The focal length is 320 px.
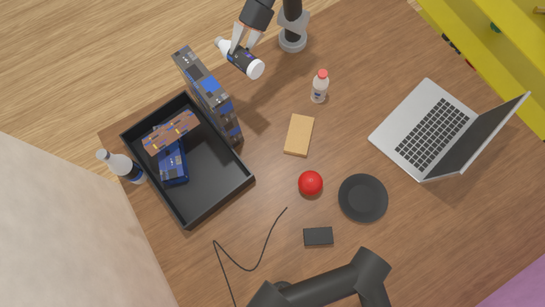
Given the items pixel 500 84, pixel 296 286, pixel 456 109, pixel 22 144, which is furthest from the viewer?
pixel 500 84

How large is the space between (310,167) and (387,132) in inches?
11.23

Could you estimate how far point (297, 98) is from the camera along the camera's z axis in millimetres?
1122

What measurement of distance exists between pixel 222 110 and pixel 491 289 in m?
0.914

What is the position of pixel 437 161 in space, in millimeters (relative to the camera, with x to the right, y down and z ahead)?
(533, 26, 1020)

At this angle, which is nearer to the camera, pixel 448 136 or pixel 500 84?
pixel 448 136

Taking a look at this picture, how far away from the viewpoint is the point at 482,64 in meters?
1.387

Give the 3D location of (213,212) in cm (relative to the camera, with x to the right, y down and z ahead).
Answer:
(-18.6, 18.8, 100.2)

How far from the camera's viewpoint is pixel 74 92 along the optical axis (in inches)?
84.46

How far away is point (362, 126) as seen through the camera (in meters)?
1.080

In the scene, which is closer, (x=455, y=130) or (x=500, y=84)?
(x=455, y=130)

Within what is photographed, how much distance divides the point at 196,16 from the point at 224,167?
1.691m

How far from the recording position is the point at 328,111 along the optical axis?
3.616 feet

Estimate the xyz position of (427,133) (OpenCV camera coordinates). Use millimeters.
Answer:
(514, -66, 1050)

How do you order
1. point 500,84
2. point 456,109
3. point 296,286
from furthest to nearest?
point 500,84
point 456,109
point 296,286

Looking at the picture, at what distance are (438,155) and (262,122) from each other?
58.9 centimetres

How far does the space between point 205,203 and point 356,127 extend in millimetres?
563

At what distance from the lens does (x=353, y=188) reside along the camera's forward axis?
101.0 cm

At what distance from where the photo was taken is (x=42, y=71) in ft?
7.242

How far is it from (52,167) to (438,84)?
1347 mm

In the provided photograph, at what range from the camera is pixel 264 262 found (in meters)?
0.953

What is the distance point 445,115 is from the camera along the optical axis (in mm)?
1068
